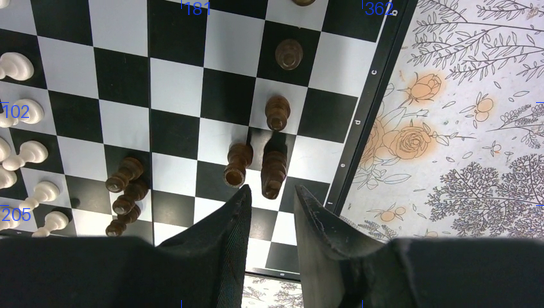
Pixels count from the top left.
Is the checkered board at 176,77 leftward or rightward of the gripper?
left
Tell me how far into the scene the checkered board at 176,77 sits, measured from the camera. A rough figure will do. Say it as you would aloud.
seven inches
